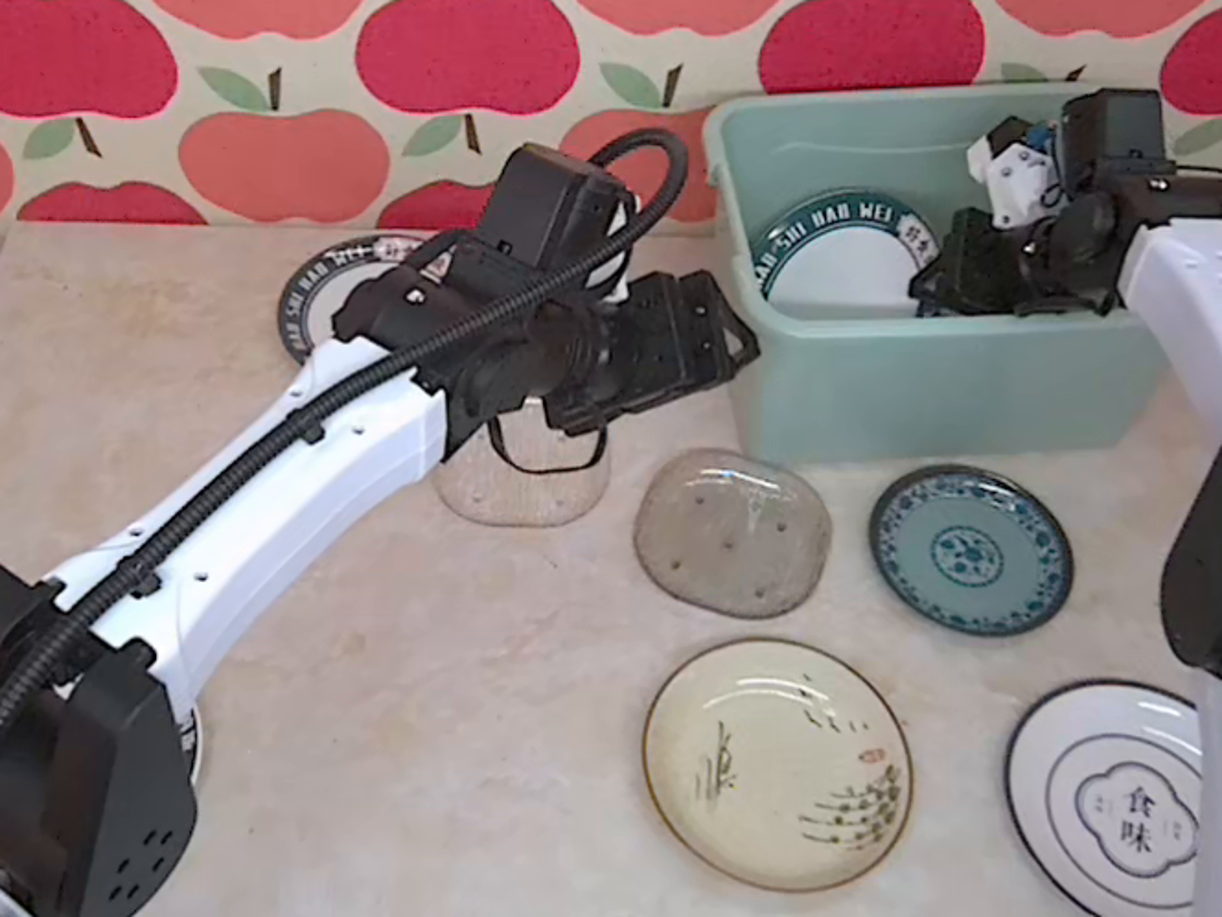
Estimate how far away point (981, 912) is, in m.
0.86
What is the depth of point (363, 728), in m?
0.94
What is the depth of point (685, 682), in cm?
93.5
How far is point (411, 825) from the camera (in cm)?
89.9
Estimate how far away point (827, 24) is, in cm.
110.6
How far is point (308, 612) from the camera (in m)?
1.00
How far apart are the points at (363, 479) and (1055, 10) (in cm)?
80.2
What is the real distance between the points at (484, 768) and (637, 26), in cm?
60.2
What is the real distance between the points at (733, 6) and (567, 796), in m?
0.63
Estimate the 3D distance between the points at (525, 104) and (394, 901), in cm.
65.1
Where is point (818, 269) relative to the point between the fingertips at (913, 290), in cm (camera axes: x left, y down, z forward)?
6.1, -2.0, 6.0
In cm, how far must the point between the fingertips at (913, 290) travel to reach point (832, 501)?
17.6
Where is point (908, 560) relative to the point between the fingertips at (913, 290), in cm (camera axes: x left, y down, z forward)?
1.3, 20.6, -2.8
